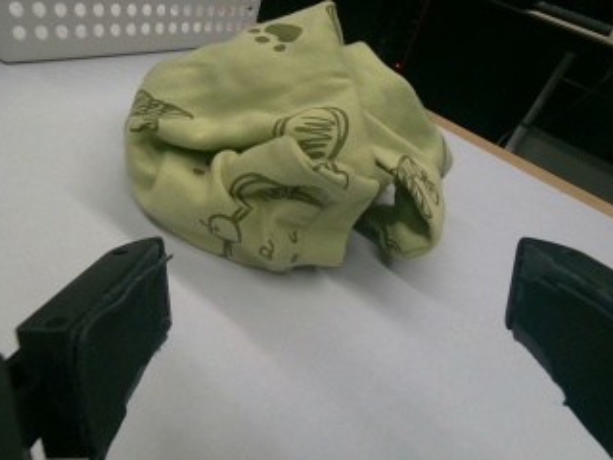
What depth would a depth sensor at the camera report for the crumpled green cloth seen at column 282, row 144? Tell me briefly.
0.169 metres.
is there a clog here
no
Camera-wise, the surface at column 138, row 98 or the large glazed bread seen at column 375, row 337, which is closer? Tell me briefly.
I can't see the large glazed bread here.
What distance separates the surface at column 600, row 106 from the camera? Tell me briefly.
1.533 metres.
